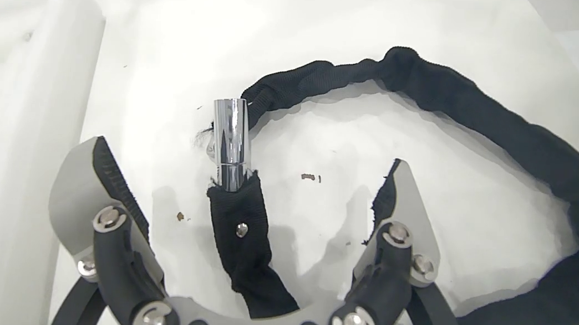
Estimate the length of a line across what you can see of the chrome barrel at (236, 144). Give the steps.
Real size: about 1.7 cm
Endpoints: (213, 146), (249, 143)
Size in the image = sqrt((249 - 213)^2 + (146 - 143)^2) = 36 px
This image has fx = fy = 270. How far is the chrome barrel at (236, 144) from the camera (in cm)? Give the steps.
Depth = focal length * real size / size in the image = 270 * 1.7 / 36 = 12.8 cm
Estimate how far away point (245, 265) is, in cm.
13.2
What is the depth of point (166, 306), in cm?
6.1
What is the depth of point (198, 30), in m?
0.22
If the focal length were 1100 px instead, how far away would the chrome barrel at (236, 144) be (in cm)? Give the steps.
Depth = focal length * real size / size in the image = 1100 * 1.7 / 36 = 51.9 cm
